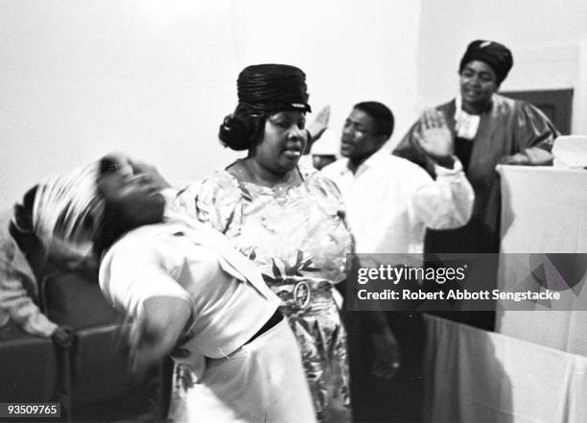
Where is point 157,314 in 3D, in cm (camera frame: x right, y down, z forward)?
(-20, 15, 111)

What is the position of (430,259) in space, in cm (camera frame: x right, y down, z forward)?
(42, 15, 225)

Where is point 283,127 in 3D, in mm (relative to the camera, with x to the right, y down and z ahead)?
(-23, -192, 1680)

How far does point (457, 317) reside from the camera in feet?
7.49

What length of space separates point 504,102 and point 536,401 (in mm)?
886

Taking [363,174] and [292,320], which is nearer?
[292,320]

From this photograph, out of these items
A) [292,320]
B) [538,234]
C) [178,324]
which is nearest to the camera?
[178,324]

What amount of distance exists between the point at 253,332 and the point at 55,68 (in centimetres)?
84

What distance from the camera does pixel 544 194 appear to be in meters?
2.07

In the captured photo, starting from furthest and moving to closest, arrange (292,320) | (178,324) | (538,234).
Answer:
(538,234)
(292,320)
(178,324)

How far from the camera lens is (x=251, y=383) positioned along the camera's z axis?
1320mm

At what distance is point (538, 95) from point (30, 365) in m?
1.64

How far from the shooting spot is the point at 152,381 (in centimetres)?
192

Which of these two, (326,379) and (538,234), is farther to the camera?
(538,234)

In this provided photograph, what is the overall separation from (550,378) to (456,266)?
16.2 inches

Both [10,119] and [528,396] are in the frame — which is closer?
[10,119]

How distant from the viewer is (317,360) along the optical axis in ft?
5.58

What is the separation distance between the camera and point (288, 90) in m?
1.67

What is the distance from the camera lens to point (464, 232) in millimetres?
2238

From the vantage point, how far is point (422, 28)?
2217mm

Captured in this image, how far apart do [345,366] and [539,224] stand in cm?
73

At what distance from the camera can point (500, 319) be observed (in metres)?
2.18

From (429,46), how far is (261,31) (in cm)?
60
